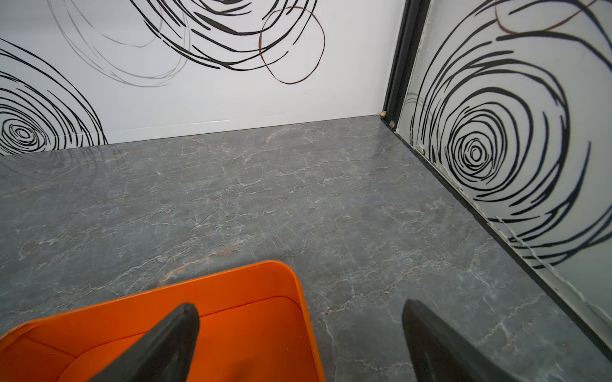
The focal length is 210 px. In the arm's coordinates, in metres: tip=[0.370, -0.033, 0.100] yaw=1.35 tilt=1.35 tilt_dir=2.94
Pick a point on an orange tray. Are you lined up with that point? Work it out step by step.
Orange tray: at (256, 343)
Where the gripper would land if lowered vertically: (303, 370)
Error right in the image ≈ -0.036 m
Error up in the image ≈ 0.016 m
Image right, in the arm's axes = (cos(yaw), sin(yaw)) = (cos(1.35), sin(1.35)) = (0.219, 0.976)
Image up, in the arm's axes = (-sin(yaw), cos(yaw)) = (-0.976, 0.219)
Move = error right × image right + error up × image up = -0.036 × (0.219, 0.976) + 0.016 × (-0.976, 0.219) = (-0.024, -0.032) m
Goal = tip + move = (0.370, -0.033) + (-0.024, -0.032) = (0.346, -0.065) m
Length of the move = √((-0.024)² + (-0.032)²) = 0.040 m
Lined up (within 0.02 m)? 0.040 ≥ 0.02, so no
